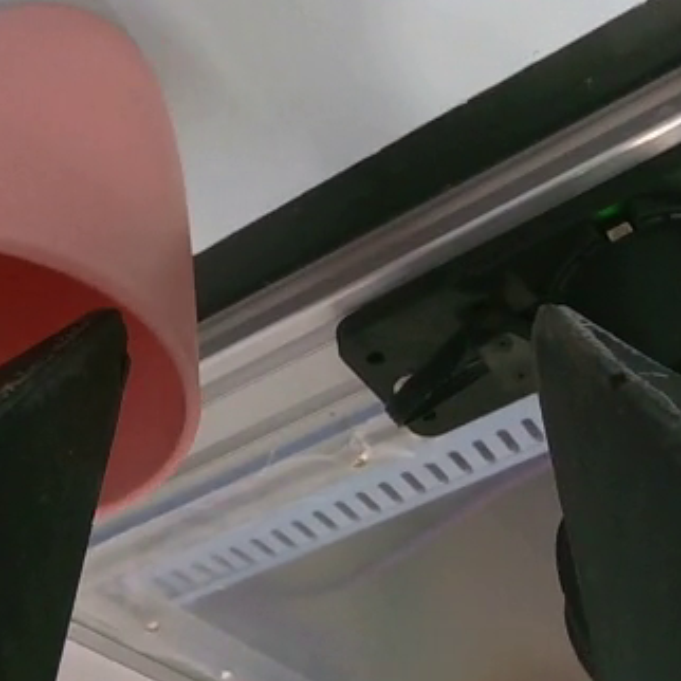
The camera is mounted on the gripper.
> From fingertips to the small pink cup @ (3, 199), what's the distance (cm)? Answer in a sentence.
The small pink cup @ (3, 199) sits 5.9 cm from the gripper's fingertips.
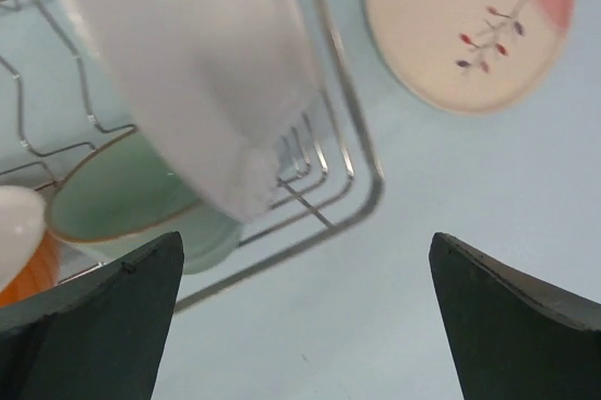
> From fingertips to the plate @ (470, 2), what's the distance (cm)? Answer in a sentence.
The plate @ (470, 2) sits 30.9 cm from the gripper's fingertips.
